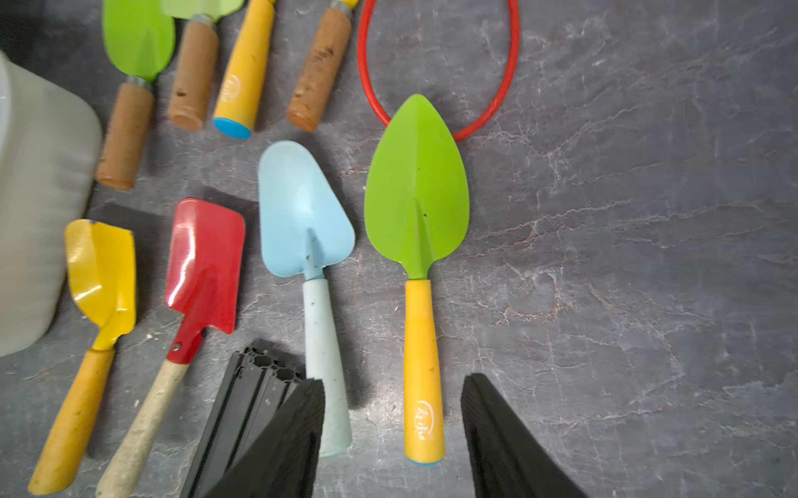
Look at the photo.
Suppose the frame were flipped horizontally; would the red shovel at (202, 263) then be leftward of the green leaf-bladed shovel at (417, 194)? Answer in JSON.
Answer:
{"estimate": "no"}
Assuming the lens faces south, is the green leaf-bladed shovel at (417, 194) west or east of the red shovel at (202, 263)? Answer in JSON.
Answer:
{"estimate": "west"}
